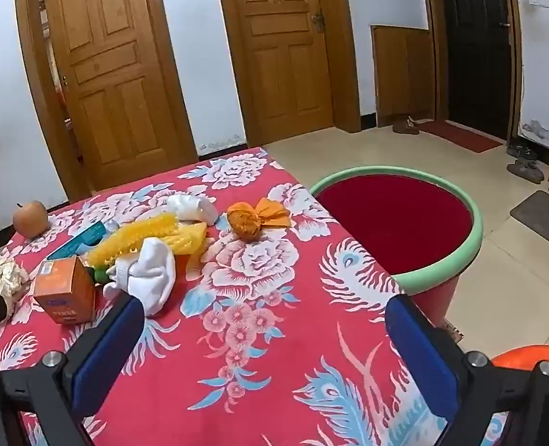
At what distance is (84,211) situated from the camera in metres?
0.44

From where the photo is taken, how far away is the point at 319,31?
2000mm

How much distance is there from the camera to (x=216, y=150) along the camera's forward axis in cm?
194.2

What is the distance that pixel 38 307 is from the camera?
245 mm

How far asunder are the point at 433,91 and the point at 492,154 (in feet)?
3.31

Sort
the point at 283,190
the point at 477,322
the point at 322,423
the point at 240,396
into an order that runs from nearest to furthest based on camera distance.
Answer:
1. the point at 322,423
2. the point at 240,396
3. the point at 283,190
4. the point at 477,322

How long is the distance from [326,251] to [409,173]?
0.23m

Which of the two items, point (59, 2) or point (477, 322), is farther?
point (59, 2)

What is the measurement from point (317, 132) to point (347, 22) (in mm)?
970

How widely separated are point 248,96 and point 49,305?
1.88 metres

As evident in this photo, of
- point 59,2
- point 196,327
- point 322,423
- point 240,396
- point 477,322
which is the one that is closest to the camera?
point 322,423

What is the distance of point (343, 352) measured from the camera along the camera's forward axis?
18.3 centimetres

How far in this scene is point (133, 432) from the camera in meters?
0.14

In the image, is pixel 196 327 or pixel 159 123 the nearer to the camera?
pixel 196 327

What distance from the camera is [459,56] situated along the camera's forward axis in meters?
1.96

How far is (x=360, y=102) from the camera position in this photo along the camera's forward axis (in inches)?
86.29

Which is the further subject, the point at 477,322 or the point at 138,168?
the point at 138,168

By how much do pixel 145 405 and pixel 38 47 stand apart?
84.58 inches

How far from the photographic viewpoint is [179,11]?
1.39 m

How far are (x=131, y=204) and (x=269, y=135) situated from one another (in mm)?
1953

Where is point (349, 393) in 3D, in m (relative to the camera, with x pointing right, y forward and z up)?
(0.047, 0.156, -0.106)

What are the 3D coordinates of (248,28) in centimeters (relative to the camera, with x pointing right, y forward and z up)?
(-17.5, 177.1, 139.8)

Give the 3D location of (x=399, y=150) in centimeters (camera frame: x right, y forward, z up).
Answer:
(86.6, 185.4, 49.2)
